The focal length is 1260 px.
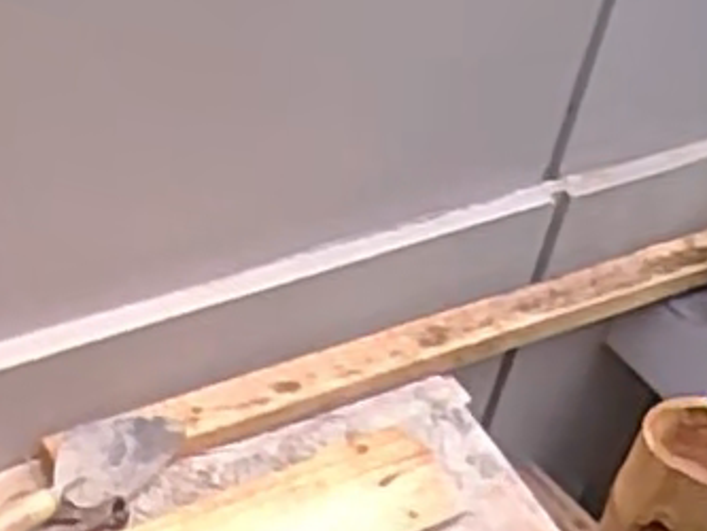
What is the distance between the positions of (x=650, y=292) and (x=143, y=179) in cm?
72.3

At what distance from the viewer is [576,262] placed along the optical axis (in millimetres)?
1566

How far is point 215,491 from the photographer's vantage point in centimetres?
122.7

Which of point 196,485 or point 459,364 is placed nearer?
point 196,485

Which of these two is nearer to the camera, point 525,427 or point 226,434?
point 226,434

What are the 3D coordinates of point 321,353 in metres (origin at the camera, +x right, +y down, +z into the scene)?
(-0.036, 0.095, 1.369)

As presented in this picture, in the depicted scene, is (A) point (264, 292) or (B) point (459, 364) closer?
(A) point (264, 292)

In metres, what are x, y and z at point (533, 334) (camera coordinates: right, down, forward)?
(0.200, 0.078, 1.477)

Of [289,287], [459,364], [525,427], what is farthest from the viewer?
[525,427]

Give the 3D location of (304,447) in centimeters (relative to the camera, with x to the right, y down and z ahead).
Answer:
(-5.2, 18.9, 131.9)

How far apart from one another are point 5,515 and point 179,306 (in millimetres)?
269

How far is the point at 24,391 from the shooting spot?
1.196 metres

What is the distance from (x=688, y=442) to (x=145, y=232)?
0.608m

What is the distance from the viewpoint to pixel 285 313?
1.332 meters

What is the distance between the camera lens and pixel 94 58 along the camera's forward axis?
2.945ft

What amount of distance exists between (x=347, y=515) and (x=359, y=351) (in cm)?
21.4

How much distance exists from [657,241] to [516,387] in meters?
0.315

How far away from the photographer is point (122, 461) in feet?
3.955

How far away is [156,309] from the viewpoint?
1237 millimetres

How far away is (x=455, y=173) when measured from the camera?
138.0 cm

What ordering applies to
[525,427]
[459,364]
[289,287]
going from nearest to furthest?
[289,287] → [459,364] → [525,427]

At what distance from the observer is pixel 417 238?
55.02 inches

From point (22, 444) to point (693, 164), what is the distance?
2.867 ft
